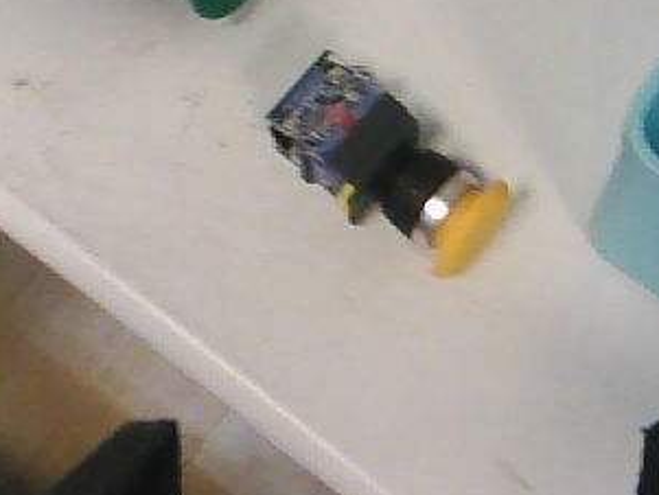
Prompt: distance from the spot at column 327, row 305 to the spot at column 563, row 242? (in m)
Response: 0.084

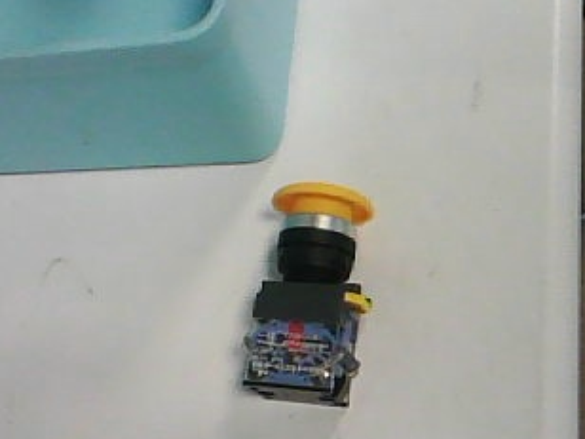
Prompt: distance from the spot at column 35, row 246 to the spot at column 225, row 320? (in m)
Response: 0.096

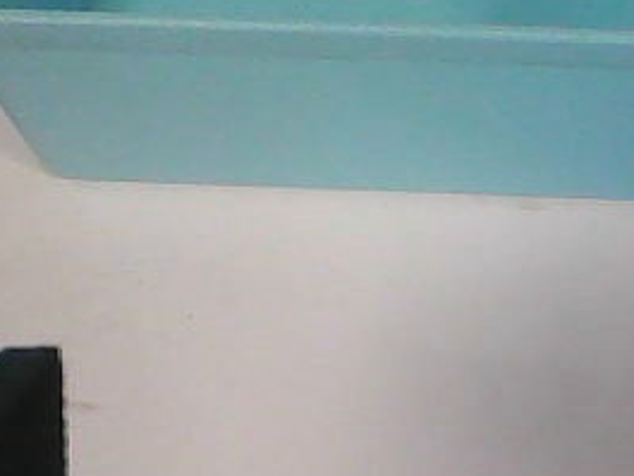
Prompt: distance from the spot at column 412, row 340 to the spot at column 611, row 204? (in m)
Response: 0.083

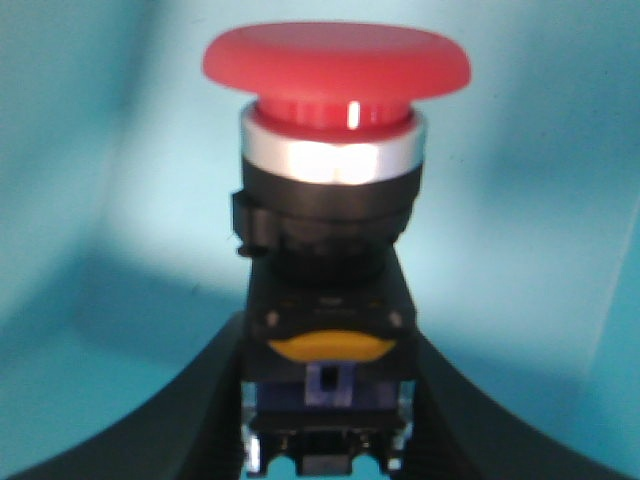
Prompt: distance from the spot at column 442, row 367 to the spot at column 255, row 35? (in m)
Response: 0.065

